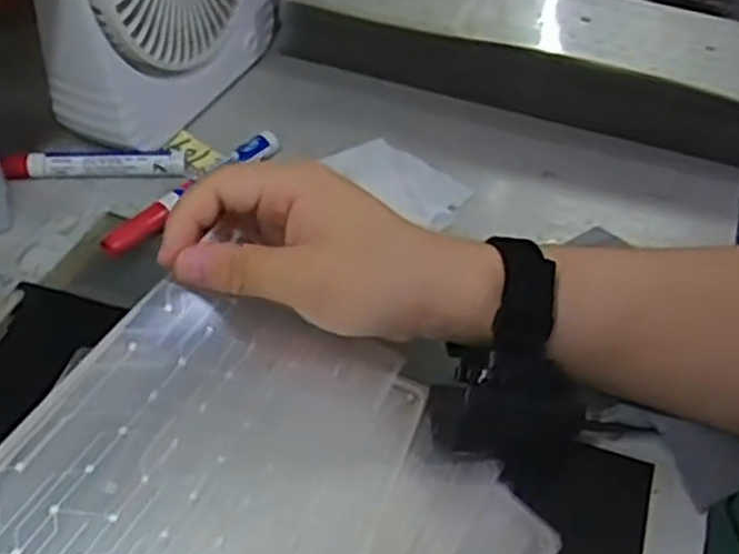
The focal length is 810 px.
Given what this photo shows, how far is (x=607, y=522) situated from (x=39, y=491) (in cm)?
24.5

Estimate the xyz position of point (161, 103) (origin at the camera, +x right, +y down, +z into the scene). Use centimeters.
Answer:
(-14.2, -11.9, 56.7)

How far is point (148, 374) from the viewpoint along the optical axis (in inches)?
13.34

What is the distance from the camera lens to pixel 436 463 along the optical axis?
36.9 cm

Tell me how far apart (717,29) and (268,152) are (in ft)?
1.184

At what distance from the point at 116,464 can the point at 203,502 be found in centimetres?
3.7

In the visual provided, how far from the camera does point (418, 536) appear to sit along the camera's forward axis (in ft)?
1.113

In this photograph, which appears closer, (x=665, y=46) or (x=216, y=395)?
(x=216, y=395)

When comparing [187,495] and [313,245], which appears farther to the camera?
[313,245]

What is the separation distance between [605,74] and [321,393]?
0.345 metres

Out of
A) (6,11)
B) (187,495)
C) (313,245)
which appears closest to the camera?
(187,495)

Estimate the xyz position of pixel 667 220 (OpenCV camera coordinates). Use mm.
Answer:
(205, -39, 547)

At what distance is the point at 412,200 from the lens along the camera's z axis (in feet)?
1.756

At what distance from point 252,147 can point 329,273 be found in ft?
0.749

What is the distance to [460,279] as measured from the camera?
365 mm

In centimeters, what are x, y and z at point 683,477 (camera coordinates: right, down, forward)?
(15.6, 10.0, 39.5)

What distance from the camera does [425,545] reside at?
337 mm

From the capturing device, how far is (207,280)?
357 millimetres

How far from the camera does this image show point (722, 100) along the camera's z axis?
0.556m

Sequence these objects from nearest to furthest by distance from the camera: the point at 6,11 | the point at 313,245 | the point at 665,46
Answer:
the point at 313,245, the point at 665,46, the point at 6,11

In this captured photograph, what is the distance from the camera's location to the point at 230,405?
0.350 metres

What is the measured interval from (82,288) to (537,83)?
349 millimetres

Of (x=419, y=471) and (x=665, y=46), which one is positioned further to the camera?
(x=665, y=46)
